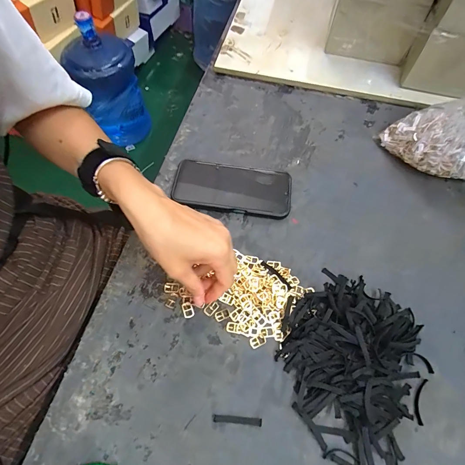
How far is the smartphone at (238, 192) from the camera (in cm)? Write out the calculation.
Opposite edges: (172, 182), (291, 198)
Actual size across the view ~ 17.4 cm
Apparent size = sqrt((291 - 172)**2 + (198 - 182)**2) = 120 px
Focal length ~ 300 px
Distance from the camera = focal length * actual size / apparent size = 300 * 17.4 / 120 = 43.5 cm
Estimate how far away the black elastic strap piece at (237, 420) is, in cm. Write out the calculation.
Opposite edges: (212, 417), (261, 422)
Actual size across the view ~ 5.1 cm
Apparent size = sqrt((261 - 212)**2 + (422 - 417)**2) = 49 px
Distance from the camera = focal length * actual size / apparent size = 300 * 5.1 / 49 = 31.2 cm
